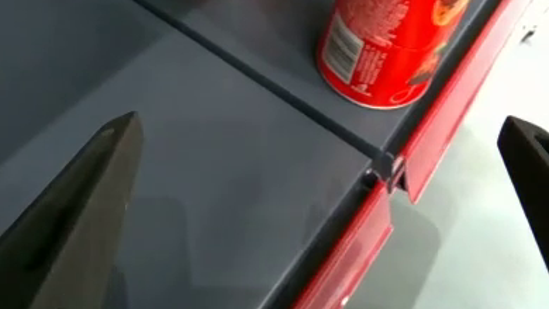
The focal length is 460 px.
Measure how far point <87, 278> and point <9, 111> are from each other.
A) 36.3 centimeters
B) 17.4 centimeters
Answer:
B
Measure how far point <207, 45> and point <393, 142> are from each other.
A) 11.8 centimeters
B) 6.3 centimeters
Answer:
A
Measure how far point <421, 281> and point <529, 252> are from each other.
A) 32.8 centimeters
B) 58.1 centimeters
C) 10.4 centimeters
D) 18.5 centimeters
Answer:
A
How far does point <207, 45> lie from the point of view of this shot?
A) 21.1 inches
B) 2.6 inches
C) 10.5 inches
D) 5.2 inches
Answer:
C
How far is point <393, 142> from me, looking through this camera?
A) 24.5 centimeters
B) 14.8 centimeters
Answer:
A
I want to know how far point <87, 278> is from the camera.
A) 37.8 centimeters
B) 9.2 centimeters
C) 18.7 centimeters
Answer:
B
